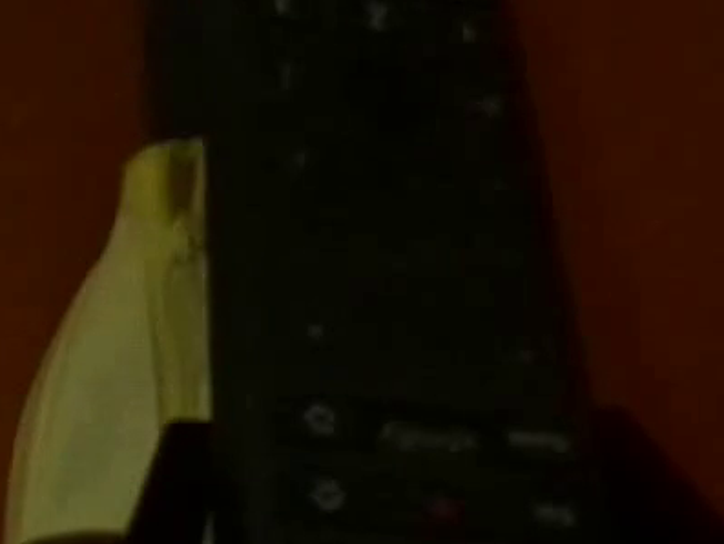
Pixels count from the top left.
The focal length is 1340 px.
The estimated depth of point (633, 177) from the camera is two hundred eighty-nine millimetres.
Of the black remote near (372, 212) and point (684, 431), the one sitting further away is point (684, 431).
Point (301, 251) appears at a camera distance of one hundred fifty-seven millimetres.
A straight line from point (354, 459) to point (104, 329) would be one hundred twelve millimetres long.
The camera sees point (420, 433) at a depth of one hundred forty-eight millimetres.
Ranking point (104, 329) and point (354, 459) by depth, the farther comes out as point (104, 329).
